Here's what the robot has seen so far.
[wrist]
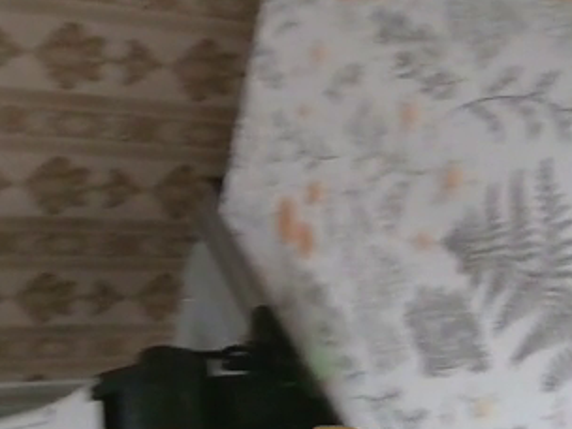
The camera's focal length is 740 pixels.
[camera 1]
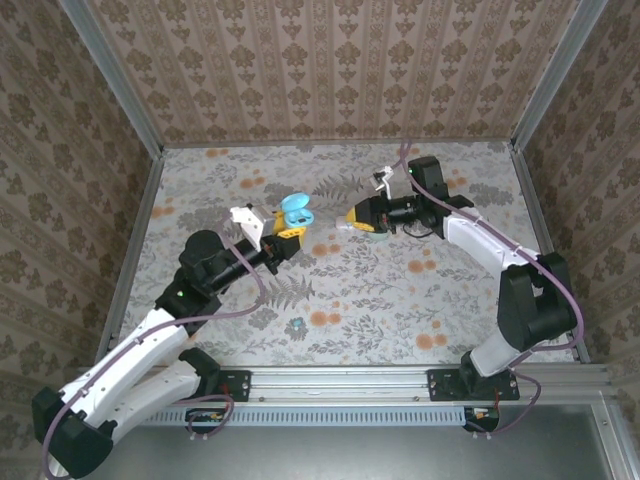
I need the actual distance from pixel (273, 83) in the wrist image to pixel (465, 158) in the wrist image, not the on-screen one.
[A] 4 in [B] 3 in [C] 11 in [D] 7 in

C

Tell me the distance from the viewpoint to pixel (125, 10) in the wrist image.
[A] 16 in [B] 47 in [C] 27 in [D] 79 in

C

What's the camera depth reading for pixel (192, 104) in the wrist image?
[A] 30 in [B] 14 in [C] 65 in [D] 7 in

A

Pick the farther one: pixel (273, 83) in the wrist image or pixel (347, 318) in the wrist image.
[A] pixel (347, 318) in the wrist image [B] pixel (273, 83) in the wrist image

B

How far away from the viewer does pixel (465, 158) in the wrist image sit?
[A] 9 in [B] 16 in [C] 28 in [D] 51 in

B

